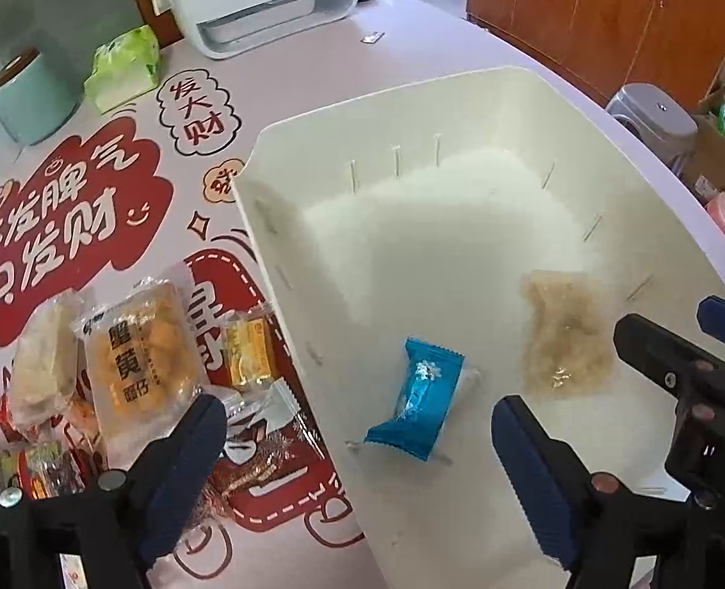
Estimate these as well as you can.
please estimate depth for the table seen at 421,30
a. 15.9 cm
b. 26.9 cm
c. 45.5 cm
c. 45.5 cm
How far does the blue packet seen at 416,406 sit from the table seen at 421,30?
a. 80.8 cm
b. 49.9 cm
b. 49.9 cm
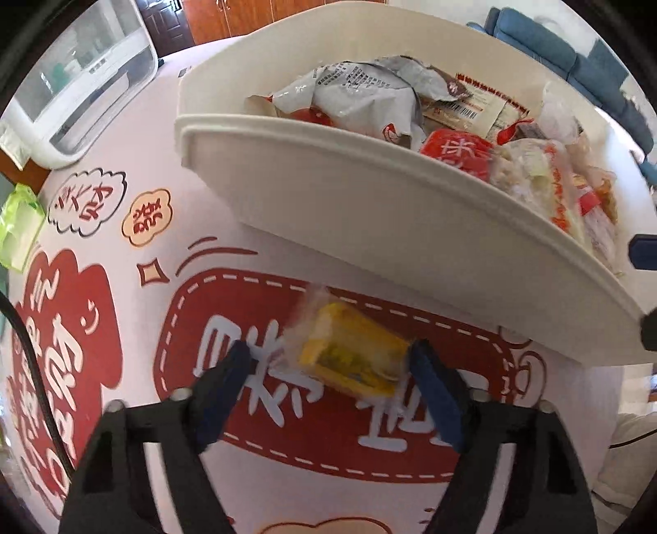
please estimate depth for the spot at pixel 247,484
a. 4.5 cm
b. 9.7 cm
c. 2.1 cm
d. 0.9 cm
b. 9.7 cm
How far does the yellow snack packet seen at 353,349 sit from the white bin seen at 370,214?
a. 5.4 cm
b. 11.4 cm
a. 5.4 cm
